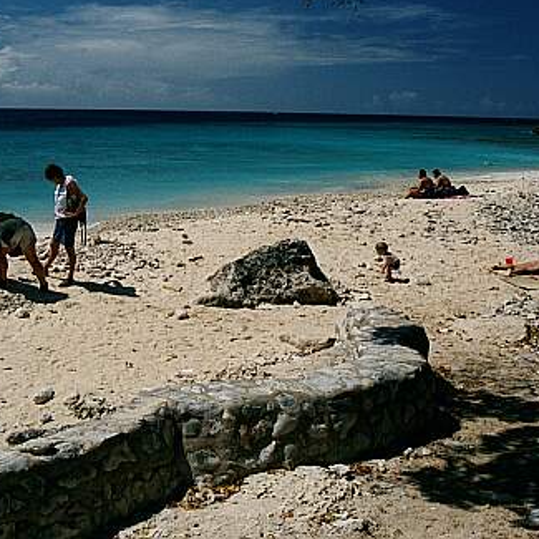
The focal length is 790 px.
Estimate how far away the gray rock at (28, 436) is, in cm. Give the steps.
Endpoints: (6, 442), (44, 428)
Real size ≈ 34.0 cm
Size in the image = √((44 − 6)² + (442 − 428)²) = 40 px
Distance from the camera = focal length × real size ÷ size in the image = 790 × 34.0 ÷ 40 = 671.5 cm
